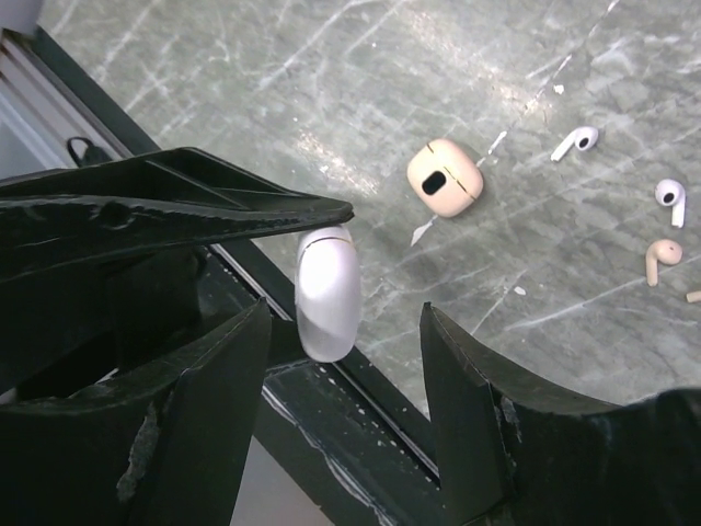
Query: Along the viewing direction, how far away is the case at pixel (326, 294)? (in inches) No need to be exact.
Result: Looks like 6 in.
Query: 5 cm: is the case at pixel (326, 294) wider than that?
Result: No.
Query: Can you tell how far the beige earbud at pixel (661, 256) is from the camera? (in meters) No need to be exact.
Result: The beige earbud at pixel (661, 256) sits about 0.27 m away.
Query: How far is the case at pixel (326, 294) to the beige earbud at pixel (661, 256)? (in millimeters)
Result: Roughly 235 mm in a straight line.
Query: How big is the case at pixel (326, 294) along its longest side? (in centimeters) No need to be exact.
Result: Somewhere around 5 cm.
